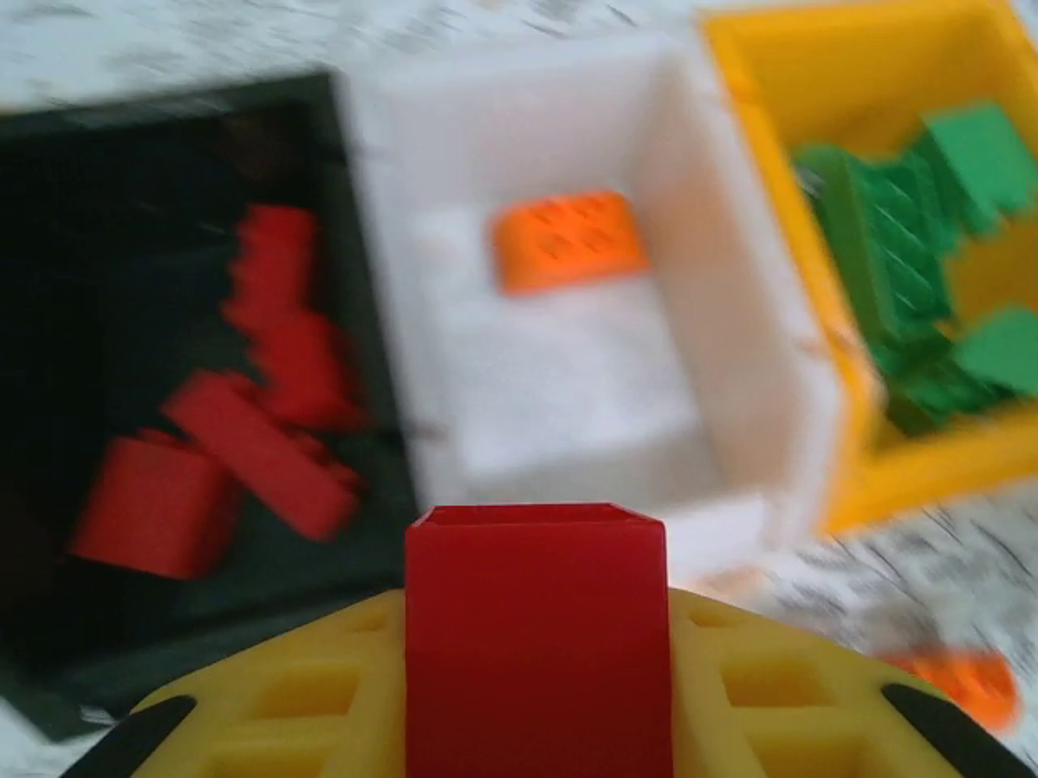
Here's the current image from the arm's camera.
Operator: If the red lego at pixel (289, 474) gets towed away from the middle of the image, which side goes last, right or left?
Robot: right
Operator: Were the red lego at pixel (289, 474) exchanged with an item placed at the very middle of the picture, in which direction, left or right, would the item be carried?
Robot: left
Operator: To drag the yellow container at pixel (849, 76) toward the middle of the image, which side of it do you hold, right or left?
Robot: left
